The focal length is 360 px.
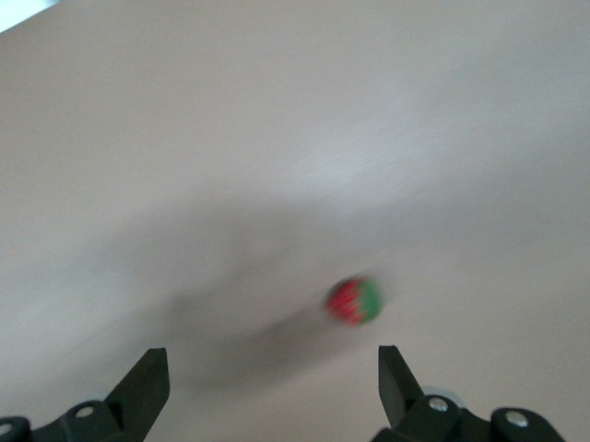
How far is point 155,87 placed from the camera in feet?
0.81

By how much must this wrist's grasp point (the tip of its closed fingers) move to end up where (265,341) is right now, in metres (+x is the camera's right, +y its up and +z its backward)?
(-0.012, -0.026, -0.093)

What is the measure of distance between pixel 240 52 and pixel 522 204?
228 mm

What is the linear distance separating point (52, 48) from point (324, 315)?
10.49 inches

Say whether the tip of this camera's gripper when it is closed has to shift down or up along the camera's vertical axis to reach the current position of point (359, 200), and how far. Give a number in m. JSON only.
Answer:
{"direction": "up", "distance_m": 0.076}

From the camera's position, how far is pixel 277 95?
0.25m

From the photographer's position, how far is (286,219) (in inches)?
10.00

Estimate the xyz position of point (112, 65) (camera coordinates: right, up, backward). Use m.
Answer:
(-0.128, 0.109, -0.245)

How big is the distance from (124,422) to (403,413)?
0.09 metres

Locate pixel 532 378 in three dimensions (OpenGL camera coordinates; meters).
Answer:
(0.173, -0.115, -0.260)

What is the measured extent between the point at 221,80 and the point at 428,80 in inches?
5.71

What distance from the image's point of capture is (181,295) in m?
0.25

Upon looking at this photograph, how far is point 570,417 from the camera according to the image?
0.26 meters

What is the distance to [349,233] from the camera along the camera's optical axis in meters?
0.26

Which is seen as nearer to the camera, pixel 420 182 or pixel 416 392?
pixel 416 392

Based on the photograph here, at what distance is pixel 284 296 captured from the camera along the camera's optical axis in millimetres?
256

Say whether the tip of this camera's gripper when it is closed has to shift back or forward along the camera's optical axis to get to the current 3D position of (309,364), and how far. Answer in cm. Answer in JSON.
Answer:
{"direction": "forward", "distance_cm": 9.4}

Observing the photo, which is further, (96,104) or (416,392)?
(96,104)

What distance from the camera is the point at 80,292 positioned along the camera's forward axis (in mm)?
253

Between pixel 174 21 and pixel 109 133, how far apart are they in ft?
0.30

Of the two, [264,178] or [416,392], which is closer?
[416,392]

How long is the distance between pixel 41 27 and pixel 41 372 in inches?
9.61

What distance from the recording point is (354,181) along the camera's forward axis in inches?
9.98

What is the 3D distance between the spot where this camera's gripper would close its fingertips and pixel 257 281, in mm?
95

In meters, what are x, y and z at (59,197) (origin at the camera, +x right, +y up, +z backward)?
(-0.168, 0.018, -0.250)
